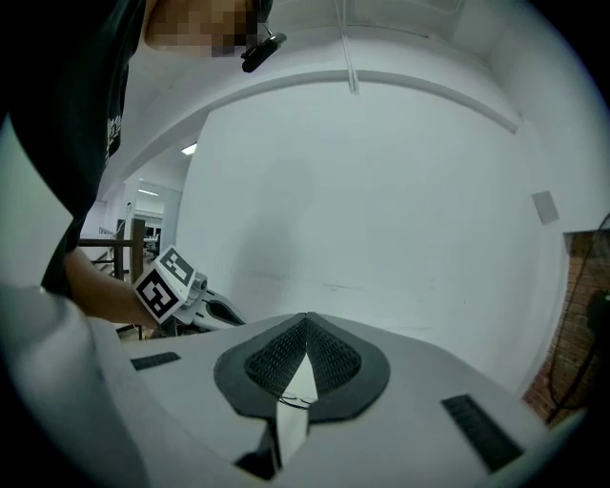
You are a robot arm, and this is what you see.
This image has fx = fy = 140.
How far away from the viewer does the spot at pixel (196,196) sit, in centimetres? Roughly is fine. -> 71
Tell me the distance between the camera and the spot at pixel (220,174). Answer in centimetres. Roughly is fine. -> 67
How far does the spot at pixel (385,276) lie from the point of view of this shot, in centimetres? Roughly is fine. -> 48
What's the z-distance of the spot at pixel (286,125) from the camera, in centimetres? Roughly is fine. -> 60
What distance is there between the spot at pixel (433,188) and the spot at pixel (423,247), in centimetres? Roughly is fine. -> 25
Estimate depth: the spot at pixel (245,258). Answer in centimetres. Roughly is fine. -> 61
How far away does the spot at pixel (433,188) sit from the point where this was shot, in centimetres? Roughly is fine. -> 45
